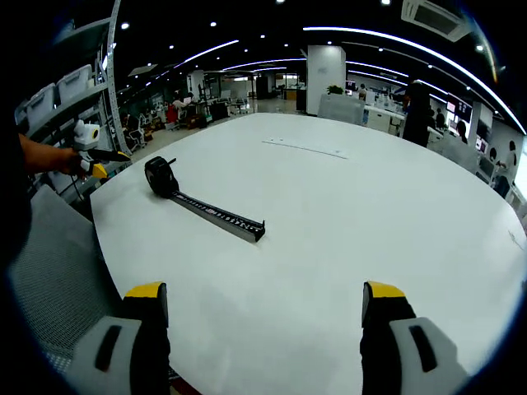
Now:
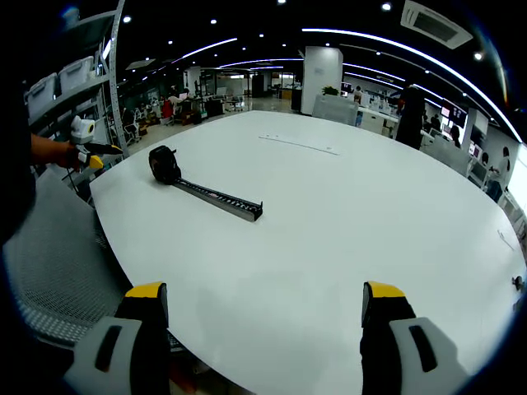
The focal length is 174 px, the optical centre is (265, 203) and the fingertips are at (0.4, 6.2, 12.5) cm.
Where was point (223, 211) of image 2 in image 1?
[222, 230]
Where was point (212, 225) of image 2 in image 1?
[210, 247]
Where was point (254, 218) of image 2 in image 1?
[255, 239]
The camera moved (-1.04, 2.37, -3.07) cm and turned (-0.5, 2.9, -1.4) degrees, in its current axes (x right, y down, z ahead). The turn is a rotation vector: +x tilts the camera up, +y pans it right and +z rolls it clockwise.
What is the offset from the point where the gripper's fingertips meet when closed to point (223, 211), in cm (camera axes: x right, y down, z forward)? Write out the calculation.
Same point in image 1: (222, 230)
Lens distortion: small
Without the rotation = (222, 230) rotated by (0.5, -2.9, 1.4) degrees = (212, 228)
Shift in y = 228 - 211 = 17 px
Pixels from centre = 228 - 203 = 25 px
Depth = (focal length * move down - pixels from centre * move ahead) / shift = (174 * 2.37 - 25 * (-3.07)) / 17 = (412.38 - (-76.75)) / 17 = 489.13 / 17 = 28.8 cm
Right of the camera ~ -7.1 cm
Down from the camera ~ 1.4 cm
Offset = (right, down, depth) - fingertips = (-7.1, 1.4, 28.8) - (0.4, 6.2, 12.5) = (-7.5, -4.8, 16.3) cm
Would the fingertips close on that exact spot? no
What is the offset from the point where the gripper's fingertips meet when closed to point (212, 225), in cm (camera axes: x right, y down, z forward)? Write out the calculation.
Same point in image 1: (210, 247)
Lens distortion: small
Without the rotation = (210, 247) rotated by (0.5, -2.9, 1.4) degrees = (199, 245)
Shift in y = 245 - 225 = 20 px
Pixels from centre = 245 - 203 = 42 px
Depth = (focal length * move down - pixels from centre * move ahead) / shift = (174 * 2.37 - 42 * (-3.07)) / 20 = (412.38 - (-128.94)) / 20 = 541.32 / 20 = 27.1 cm
Right of the camera ~ -8.6 cm
Down from the camera ~ 3.6 cm
Offset = (right, down, depth) - fingertips = (-8.6, 3.6, 27.1) - (0.4, 6.2, 12.5) = (-9.0, -2.6, 14.6) cm
Would the fingertips close on that exact spot? no
